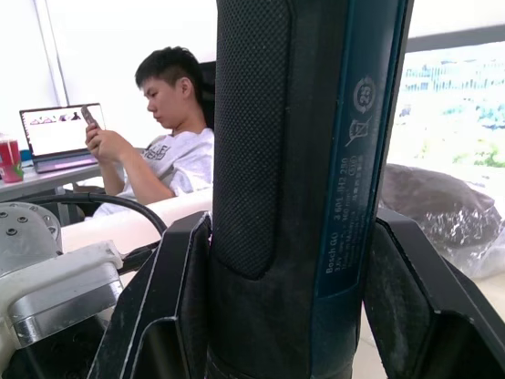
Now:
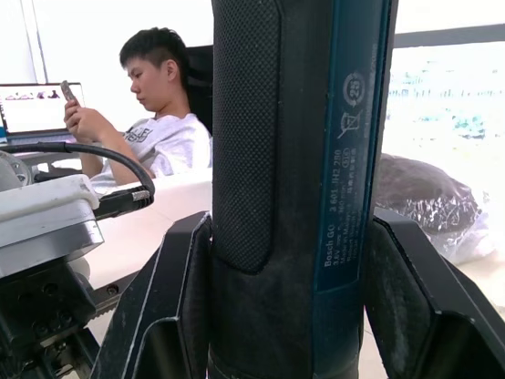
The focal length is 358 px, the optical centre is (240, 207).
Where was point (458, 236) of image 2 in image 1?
[482, 250]
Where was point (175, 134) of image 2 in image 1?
[192, 150]
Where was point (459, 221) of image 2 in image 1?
[483, 235]
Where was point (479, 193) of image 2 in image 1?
[503, 204]
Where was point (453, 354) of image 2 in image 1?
on the gripper
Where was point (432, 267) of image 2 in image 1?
on the gripper
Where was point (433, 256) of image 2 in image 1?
on the gripper
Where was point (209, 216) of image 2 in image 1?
on the gripper
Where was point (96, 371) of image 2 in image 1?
on the gripper
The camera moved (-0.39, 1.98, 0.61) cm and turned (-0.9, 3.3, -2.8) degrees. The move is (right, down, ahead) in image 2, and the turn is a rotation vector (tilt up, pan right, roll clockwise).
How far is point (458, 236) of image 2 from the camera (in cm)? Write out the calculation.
Same point in image 1: (482, 250)
Lens distortion: small
Corrected for the turn = (482, 250) rotated by (0.9, -3.3, 2.8) degrees = (451, 254)
Parallax in y = 254 - 236 = 18 px
Pixels from centre = 254 - 207 = 47 px
Depth = (focal length × move down - pixels from centre × move ahead) / parallax = (358 × 1.98 - 47 × 0.61) / 18 = (708.84 - 28.67) / 18 = 680.17 / 18 = 37.8 cm
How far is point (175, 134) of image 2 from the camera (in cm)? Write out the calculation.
Same point in image 1: (192, 150)
Lens distortion: small
Corrected for the turn = (192, 150) rotated by (0.9, -3.3, 2.8) degrees = (174, 141)
Parallax in y = 141 - 134 = 7 px, too small to triangulate
Depth by eye ≈ 99.7 cm
